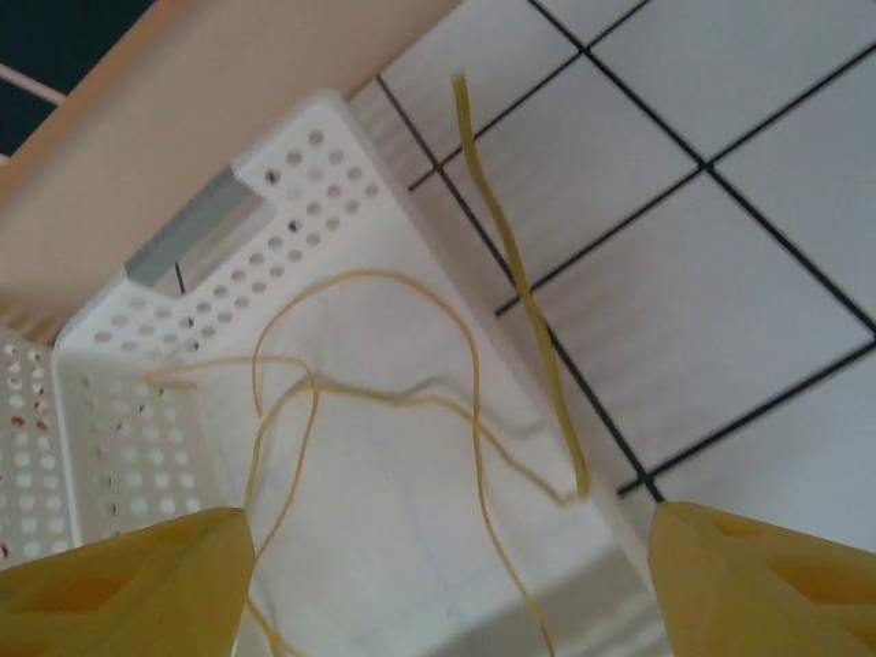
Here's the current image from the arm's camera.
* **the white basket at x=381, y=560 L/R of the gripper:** Left
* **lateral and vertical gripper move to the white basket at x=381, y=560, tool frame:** Left: 0.029 metres, down: 0.138 metres
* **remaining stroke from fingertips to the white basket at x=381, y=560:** 0.113 metres
